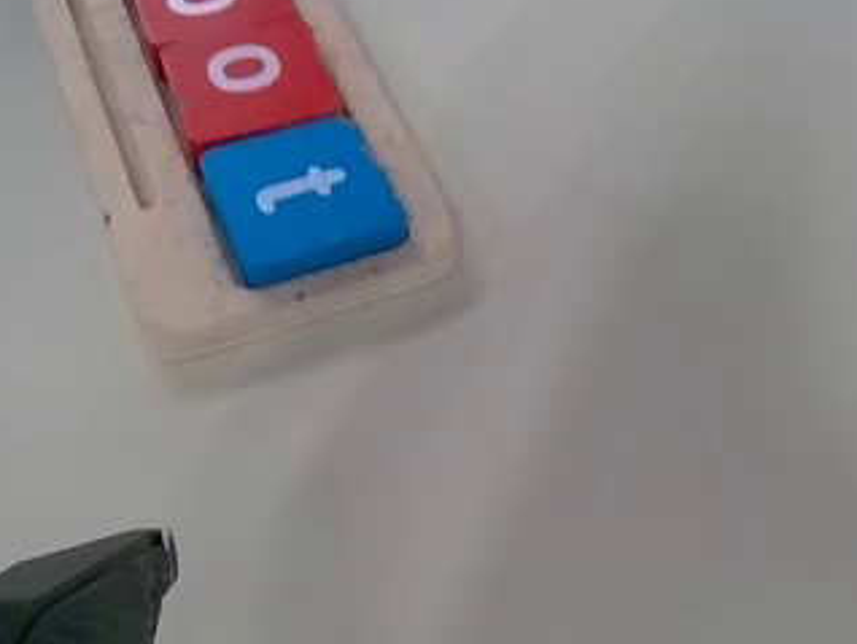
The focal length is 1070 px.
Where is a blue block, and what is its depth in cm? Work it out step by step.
Pixel: (305, 203)
Edges: (221, 225), (385, 172)
Size in pixels = sqrt((385 - 221)^2 + (225 - 172)^2) = 172 px
Physical size: about 3.1 cm
Depth = focal length * physical size / size in pixels = 1070 * 3.1 / 172 = 19.3 cm
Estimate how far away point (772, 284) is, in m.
0.199
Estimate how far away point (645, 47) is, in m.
0.227
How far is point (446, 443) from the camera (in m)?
0.181
